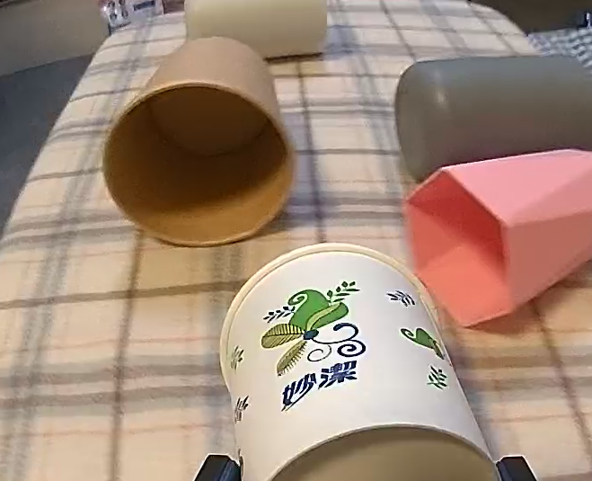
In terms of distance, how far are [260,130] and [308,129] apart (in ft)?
0.134

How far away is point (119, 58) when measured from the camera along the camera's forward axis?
45.4 cm

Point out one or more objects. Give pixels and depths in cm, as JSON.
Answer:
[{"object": "plaid table", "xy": [71, 360], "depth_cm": 22.6}]

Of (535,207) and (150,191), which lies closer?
(535,207)

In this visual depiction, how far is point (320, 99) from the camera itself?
375mm

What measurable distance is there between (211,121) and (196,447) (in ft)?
0.624

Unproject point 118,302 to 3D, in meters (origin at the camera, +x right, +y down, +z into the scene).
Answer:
(-0.084, 0.027, 0.250)

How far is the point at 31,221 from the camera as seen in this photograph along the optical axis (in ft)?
0.977

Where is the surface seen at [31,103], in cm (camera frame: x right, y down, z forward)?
(-83.3, -45.2, 156.8)

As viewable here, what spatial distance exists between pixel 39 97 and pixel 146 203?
1580 millimetres

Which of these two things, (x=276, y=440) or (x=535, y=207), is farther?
(x=535, y=207)

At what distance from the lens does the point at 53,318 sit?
244 mm

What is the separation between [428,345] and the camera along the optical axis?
0.115 metres

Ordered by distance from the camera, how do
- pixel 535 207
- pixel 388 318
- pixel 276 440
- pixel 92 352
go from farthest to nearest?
pixel 92 352
pixel 535 207
pixel 388 318
pixel 276 440

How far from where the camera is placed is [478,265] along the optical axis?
250 mm

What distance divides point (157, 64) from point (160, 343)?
0.289m

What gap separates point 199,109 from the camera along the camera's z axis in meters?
0.309

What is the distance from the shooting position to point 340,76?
40.0 centimetres
